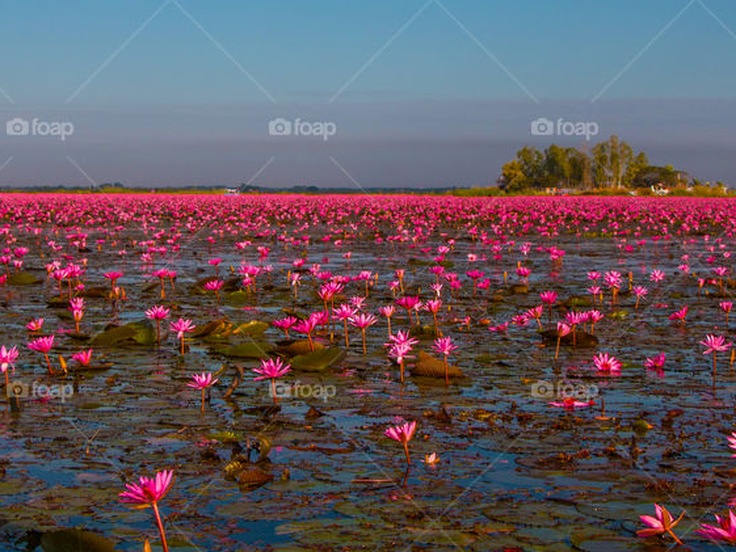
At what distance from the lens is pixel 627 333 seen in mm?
9064

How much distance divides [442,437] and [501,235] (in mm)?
19493

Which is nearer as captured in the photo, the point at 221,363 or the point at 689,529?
the point at 689,529

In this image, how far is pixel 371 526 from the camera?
12.6 feet

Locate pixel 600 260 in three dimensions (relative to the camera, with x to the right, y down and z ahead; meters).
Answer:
(4.55, -0.34, 17.76)

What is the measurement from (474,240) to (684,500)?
1825 cm

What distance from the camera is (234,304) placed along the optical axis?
10757 millimetres

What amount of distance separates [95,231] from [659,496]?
2269 cm

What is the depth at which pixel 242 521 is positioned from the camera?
152 inches

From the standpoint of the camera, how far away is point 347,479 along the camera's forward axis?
4.46m

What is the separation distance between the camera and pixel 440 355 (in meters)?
7.64

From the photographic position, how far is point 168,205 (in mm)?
42604

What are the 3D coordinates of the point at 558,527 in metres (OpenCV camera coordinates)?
(0.79, 1.06, 3.87)

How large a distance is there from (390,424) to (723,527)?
2.38 metres

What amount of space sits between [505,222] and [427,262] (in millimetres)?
11826

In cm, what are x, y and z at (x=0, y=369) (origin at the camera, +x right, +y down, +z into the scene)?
(-285, 73, 655)

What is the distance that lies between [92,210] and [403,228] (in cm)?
1483

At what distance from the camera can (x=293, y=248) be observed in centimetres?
1980

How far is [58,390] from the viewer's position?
20.3 ft

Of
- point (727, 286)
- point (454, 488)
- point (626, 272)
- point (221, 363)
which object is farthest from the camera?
point (626, 272)

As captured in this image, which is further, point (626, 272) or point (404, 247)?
point (404, 247)

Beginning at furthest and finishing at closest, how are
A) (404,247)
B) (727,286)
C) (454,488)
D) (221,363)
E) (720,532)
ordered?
(404,247)
(727,286)
(221,363)
(454,488)
(720,532)

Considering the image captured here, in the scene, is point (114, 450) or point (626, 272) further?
point (626, 272)
